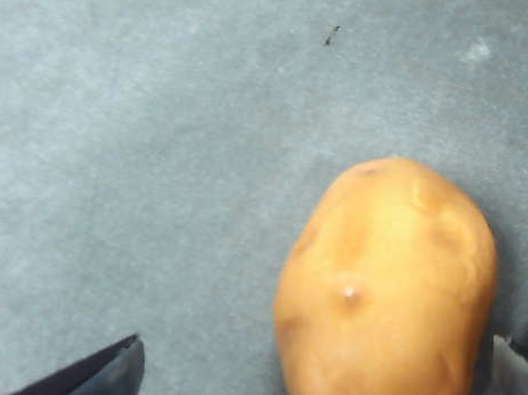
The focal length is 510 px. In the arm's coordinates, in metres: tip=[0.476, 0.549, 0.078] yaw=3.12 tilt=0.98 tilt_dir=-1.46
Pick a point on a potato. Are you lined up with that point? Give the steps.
Potato: pixel (386, 295)
Going straight down, the gripper lands at: (328, 348)
Gap right in the picture ≈ 0.017 m
Gap up in the picture ≈ 0.007 m
Picture right, in the arm's axes = (cos(yaw), sin(yaw)) = (cos(3.12), sin(3.12)) = (-1.000, 0.022)
Picture up, in the arm's axes = (-sin(yaw), cos(yaw)) = (-0.022, -1.000)
Move = gap right × picture right + gap up × picture up = 0.017 × (-1.000, 0.022) + 0.007 × (-0.022, -1.000) = (-0.017, -0.007) m
Target = tip + move = (0.476, 0.549) + (-0.017, -0.007) = (0.459, 0.542) m
Length of the move = √((-0.017)² + (-0.007)²) = 0.018 m
Lined up (within 0.02 m)? 0.018 < 0.02, so yes
